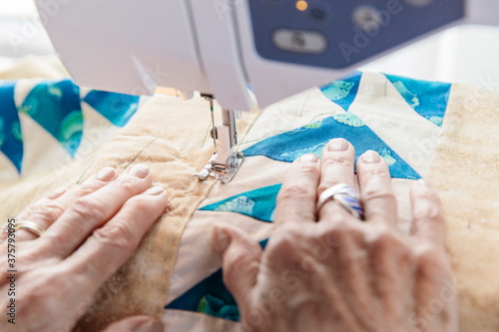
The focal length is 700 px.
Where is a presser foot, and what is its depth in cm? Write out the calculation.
Position in the image: (222, 167)
Opposite edges: (195, 175), (244, 160)
Size in the image = sqrt((244 - 195)^2 + (175 - 160)^2) = 51 px
True size: about 2.6 cm
Depth = focal length * true size / size in the image = 700 * 2.6 / 51 = 35.7 cm
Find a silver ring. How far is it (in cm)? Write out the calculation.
Position in the image: (343, 199)
Opposite edges: (322, 192), (363, 209)
Size in the image = sqrt((363 - 322)^2 + (209 - 192)^2) = 44 px
True size: about 2.0 cm
Depth = focal length * true size / size in the image = 700 * 2.0 / 44 = 31.8 cm
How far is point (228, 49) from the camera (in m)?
0.290
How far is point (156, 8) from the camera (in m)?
0.290
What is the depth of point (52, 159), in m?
0.430
